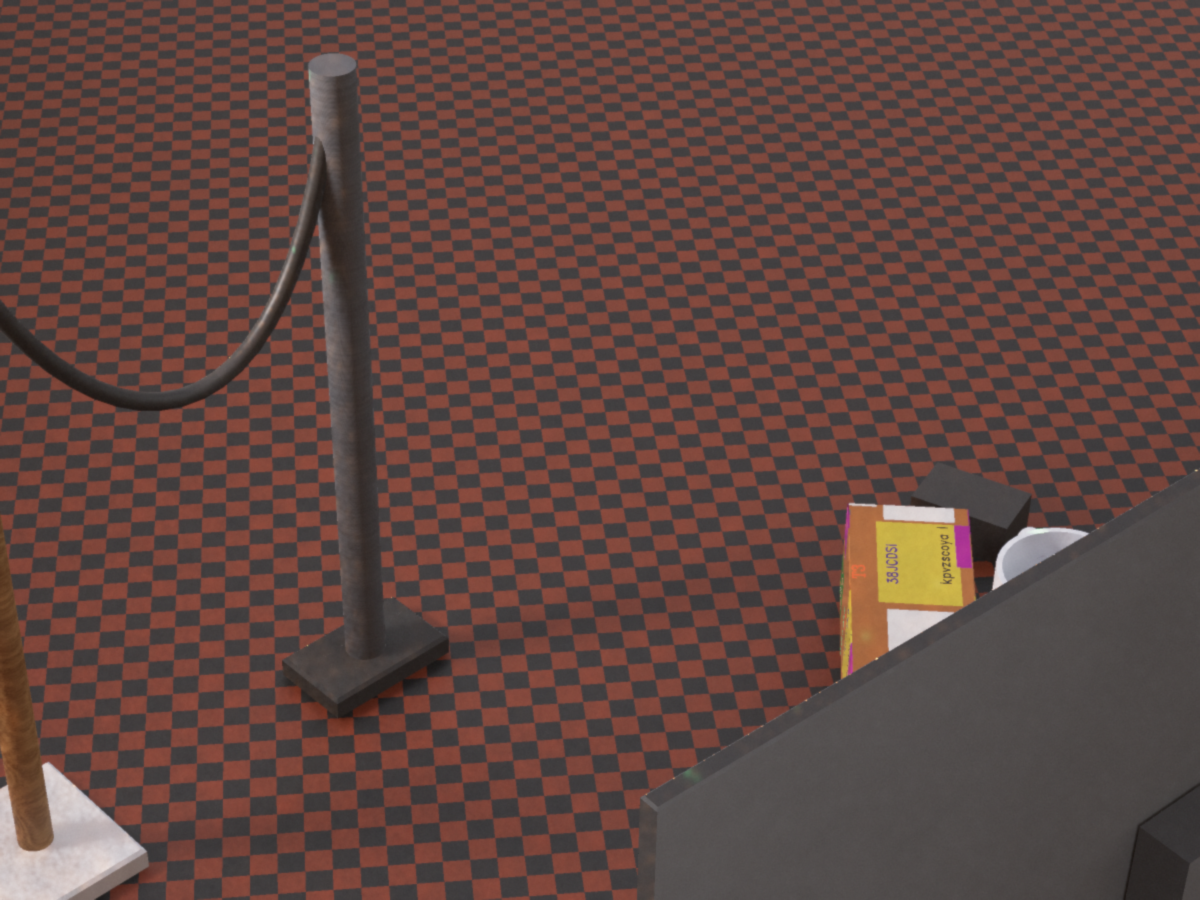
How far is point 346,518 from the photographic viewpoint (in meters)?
1.395

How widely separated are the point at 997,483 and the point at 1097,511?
7.4 cm

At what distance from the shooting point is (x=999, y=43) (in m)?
2.086

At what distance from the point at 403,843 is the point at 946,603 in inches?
12.92

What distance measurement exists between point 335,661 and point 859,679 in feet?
2.261

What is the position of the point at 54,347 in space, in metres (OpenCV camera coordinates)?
(-0.369, -0.069, 1.725)

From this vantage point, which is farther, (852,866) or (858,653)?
(858,653)

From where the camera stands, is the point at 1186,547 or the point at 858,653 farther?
the point at 858,653

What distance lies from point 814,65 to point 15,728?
3.303 ft

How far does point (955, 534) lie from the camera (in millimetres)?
1469

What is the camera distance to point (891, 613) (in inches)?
55.64

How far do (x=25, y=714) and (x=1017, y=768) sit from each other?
57.7 centimetres

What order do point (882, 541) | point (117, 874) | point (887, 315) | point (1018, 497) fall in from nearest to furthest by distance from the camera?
1. point (117, 874)
2. point (882, 541)
3. point (1018, 497)
4. point (887, 315)

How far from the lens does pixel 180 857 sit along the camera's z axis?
1352 millimetres

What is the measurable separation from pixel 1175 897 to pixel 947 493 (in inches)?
23.27

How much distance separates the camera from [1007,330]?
5.759 feet

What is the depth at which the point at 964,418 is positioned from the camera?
167.4cm

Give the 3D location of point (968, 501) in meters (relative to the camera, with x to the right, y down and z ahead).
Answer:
(0.225, 0.031, 1.556)

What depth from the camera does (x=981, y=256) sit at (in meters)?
1.830

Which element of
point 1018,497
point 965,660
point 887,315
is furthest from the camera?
point 887,315

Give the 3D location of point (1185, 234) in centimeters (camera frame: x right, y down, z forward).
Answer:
(42.6, -15.7, 185.7)

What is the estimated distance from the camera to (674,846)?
77.7cm

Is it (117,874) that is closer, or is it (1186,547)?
(1186,547)
